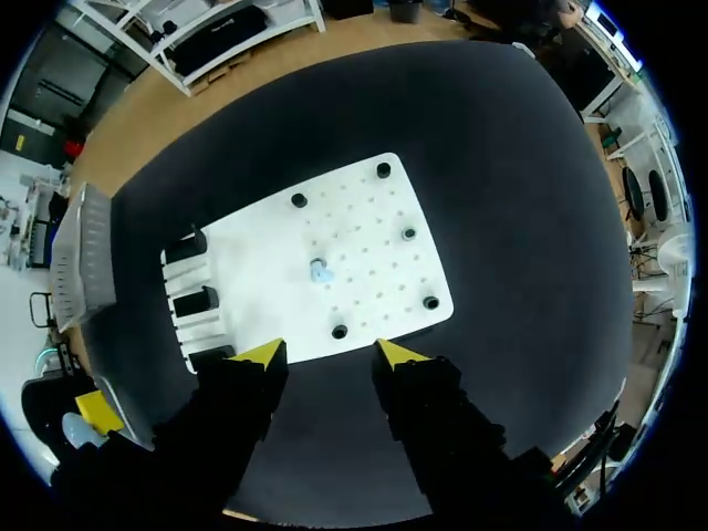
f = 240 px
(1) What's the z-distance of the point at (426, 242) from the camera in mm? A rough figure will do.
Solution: 191 mm from the camera.
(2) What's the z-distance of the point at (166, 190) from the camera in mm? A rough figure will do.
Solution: 252 mm from the camera.
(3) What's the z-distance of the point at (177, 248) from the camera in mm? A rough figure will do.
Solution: 208 mm from the camera.
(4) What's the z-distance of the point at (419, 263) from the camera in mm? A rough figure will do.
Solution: 190 mm from the camera.
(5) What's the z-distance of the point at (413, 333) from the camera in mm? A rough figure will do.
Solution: 191 mm from the camera.
